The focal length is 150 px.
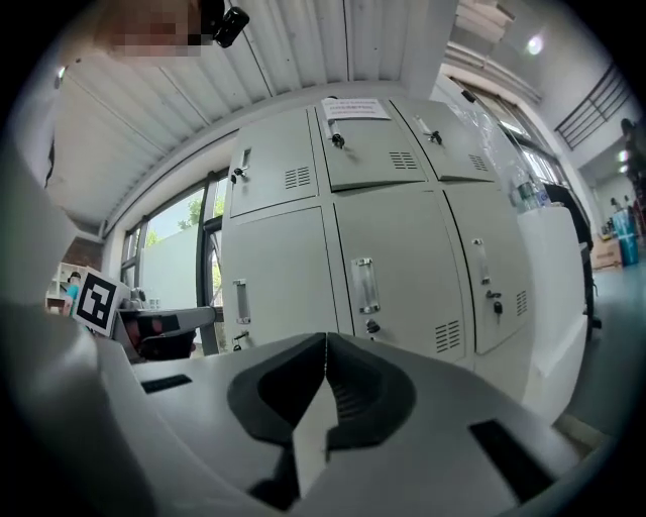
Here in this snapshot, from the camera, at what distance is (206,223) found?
1.277m

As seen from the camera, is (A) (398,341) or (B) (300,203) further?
(B) (300,203)

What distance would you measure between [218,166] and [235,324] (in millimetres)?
1863

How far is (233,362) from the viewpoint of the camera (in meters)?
0.051

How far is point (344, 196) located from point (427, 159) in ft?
0.933

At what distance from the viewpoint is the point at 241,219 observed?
0.380 m

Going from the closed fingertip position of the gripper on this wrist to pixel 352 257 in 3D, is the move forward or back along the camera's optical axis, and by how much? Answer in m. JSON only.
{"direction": "forward", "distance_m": 0.210}

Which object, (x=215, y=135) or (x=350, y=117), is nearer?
(x=350, y=117)

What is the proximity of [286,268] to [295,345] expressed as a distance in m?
0.273

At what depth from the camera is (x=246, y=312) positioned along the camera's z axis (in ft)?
1.086

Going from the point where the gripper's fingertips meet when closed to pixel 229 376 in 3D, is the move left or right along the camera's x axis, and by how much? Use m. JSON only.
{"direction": "left", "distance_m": 0.027}

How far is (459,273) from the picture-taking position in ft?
0.916

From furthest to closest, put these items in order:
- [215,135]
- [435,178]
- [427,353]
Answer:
[215,135]
[435,178]
[427,353]

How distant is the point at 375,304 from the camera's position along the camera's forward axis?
290 mm

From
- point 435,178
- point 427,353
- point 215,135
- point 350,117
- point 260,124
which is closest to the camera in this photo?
point 427,353

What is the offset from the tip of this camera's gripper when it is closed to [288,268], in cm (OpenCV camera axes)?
(-7.6, -3.0, 23.1)

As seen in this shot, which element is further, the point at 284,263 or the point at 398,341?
the point at 284,263

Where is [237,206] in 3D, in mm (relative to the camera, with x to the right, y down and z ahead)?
(-250, -148, 391)

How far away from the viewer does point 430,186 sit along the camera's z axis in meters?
0.326

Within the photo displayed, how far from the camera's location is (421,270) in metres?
0.293

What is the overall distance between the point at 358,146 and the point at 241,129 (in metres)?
0.505

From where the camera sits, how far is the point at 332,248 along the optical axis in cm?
33.2

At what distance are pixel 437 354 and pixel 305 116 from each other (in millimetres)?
808

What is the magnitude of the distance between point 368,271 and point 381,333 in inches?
5.12

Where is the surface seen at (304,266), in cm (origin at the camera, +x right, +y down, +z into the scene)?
(-4.5, 1.8, 33.3)

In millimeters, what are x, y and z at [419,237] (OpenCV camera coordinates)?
(210, -45, 305)

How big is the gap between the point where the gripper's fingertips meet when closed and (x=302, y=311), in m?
0.222
